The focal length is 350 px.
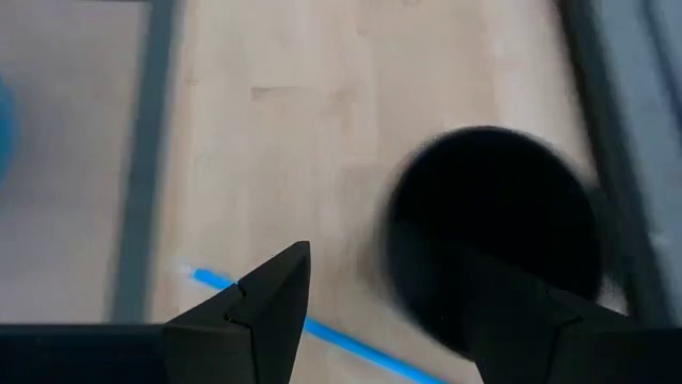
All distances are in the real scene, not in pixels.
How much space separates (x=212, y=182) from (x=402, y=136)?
0.138 metres

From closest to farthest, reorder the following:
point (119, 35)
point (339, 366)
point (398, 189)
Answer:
1. point (398, 189)
2. point (339, 366)
3. point (119, 35)

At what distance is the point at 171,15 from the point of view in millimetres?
265

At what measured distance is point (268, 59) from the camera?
10.29 inches

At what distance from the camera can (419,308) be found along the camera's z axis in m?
0.099

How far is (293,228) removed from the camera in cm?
23.1

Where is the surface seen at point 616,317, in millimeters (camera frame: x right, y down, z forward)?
(48, 22, 60)

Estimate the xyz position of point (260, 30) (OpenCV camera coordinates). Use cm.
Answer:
(-6.4, -12.7, 26.7)

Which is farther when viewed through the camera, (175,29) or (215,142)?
(175,29)

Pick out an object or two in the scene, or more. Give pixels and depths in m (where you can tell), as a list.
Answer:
- cup (490, 230)
- utensil (319, 331): 0.215 m

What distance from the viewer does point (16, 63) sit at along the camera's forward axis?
9.70 inches

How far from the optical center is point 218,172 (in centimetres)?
23.7

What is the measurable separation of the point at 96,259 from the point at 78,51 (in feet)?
0.511

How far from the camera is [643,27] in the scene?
0.284m

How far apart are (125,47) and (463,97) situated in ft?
0.845

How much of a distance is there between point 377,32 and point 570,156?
17.5 cm

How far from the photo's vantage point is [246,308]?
6.3 centimetres

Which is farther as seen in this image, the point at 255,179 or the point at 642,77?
the point at 642,77
